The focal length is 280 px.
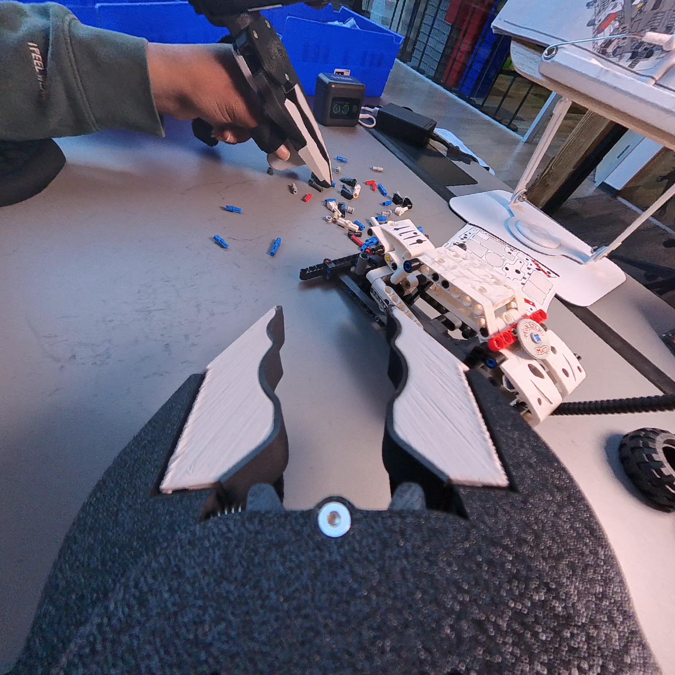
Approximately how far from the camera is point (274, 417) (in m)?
0.076

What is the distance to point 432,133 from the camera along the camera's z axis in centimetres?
53.3

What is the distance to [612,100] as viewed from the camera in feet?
0.869

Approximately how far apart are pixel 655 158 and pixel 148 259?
4.052 m

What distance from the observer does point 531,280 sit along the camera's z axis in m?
0.329

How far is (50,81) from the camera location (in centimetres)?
23.2

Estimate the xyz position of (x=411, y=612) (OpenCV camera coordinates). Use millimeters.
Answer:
(11, 40, 41)

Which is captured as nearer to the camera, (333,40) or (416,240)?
(416,240)

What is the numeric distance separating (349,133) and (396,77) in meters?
4.577

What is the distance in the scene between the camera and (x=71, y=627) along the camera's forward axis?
43 mm

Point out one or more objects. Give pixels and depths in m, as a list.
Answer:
- vehicle (511, 259): 0.344 m
- adapter (405, 122): 0.513 m
- black tyre (650, 471): 0.195 m
- black box (338, 98): 0.459 m

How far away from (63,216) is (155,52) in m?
0.167

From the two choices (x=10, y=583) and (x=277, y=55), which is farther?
(x=277, y=55)

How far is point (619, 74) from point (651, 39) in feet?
0.091

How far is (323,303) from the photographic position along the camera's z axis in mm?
249

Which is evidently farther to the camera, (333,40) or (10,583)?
(333,40)

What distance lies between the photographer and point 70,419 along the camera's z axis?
159 millimetres

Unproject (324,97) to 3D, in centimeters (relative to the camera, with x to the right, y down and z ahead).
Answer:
(-2.1, -38.4, 45.3)
